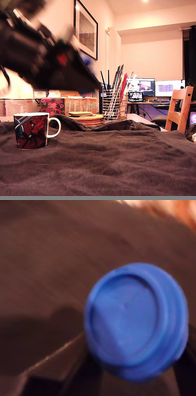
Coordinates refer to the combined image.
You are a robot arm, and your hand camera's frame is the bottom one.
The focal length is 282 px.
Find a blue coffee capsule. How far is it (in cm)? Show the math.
Position in the image: (136, 322)
Endpoints: (84, 322), (188, 322)
Size in the image = 188 − 84 = 104 px
Physical size ≈ 3.2 cm
Distance = focal length × physical size / size in the image = 282 × 3.2 / 104 = 8.7 cm
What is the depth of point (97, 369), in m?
0.103
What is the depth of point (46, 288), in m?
0.292
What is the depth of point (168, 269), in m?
0.318
